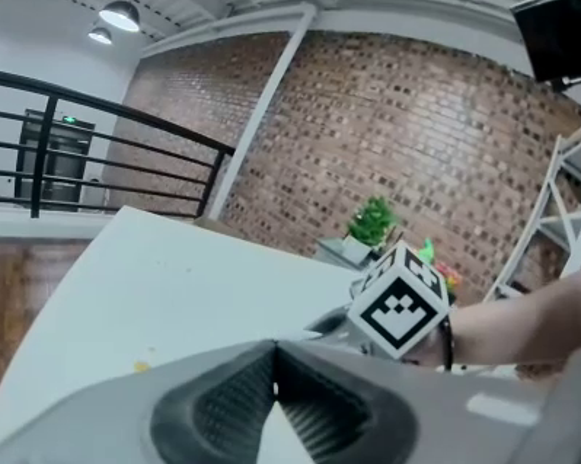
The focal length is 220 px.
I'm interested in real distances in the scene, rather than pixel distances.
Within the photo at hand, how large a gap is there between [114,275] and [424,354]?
385 millimetres

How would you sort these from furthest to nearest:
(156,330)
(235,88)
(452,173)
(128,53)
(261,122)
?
(128,53) > (235,88) > (261,122) > (452,173) > (156,330)

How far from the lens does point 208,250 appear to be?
44.1cm

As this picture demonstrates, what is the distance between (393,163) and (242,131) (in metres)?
1.430

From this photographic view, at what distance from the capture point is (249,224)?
192.8 cm

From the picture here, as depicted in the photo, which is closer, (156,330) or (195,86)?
(156,330)

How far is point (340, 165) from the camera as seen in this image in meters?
1.539

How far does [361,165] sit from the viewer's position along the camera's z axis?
1463 millimetres

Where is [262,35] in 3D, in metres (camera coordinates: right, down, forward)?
(-0.245, -2.171, 1.923)

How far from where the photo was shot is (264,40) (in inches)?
75.23

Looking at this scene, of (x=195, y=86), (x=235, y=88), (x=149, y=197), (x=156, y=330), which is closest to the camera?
(x=156, y=330)

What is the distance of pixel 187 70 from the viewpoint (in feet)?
8.638

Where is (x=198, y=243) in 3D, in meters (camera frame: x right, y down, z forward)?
(-0.198, 0.026, 0.448)

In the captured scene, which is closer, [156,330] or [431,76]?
[156,330]

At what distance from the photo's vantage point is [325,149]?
5.225 ft

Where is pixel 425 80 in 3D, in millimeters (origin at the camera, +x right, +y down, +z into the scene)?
(951, -1022, 1225)

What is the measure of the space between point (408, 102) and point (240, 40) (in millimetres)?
2142

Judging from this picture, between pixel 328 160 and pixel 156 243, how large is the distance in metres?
1.440

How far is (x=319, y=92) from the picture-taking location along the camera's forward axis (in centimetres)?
161.5

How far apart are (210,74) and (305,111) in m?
1.662

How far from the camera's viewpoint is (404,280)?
0.178 m

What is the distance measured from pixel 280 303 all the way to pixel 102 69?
647.3 cm

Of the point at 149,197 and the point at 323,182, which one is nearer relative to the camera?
the point at 323,182
